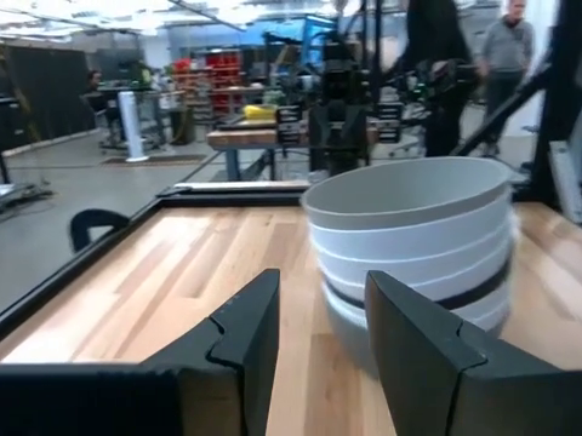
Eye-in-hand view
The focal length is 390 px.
**Question:** Checking: how far is the spot at (307, 356) from the spot at (140, 378)?
a: 7.4 cm
b: 16.0 cm
c: 73.6 cm
d: 34.3 cm
**Answer:** d

**Question:** Checking: how far is the spot at (182, 216) from the spot at (45, 161)?
a: 519.3 cm
b: 252.6 cm
c: 362.2 cm
d: 744.7 cm
**Answer:** a

**Question:** Checking: how far is the spot at (408, 90) from the spot at (64, 276)?
a: 262.4 cm
b: 153.8 cm
c: 52.8 cm
d: 90.1 cm
**Answer:** c

**Question:** Out of the spot at (64, 276) and the spot at (182, 216), which one is the farther away?
a: the spot at (64, 276)
b: the spot at (182, 216)
**Answer:** b

**Question:** If you measured from the camera, would the spot at (45, 161) or the spot at (408, 90) be closer?
a: the spot at (45, 161)
b: the spot at (408, 90)
**Answer:** b

**Question:** Estimate the distance between the camera and the spot at (307, 356).
a: 58.9 cm
b: 35.8 cm
c: 13.2 cm
d: 21.7 cm
**Answer:** b

**Question:** So which is further, the spot at (157, 145) or the spot at (140, 378)?
a: the spot at (140, 378)
b: the spot at (157, 145)
**Answer:** b

